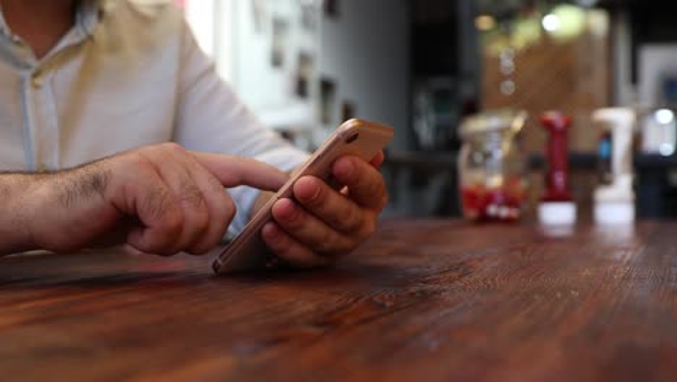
Prompt: Could you tell me the width of the glass jar? I need it in feet.
Response: about 0.3 feet

Prompt: How long is the glass jar, measured along its longest visible side? I need it in feet.
Response: about 0.5 feet

Prompt: How long is the white bottle in reality? I need it in feet.
Response: about 0.5 feet

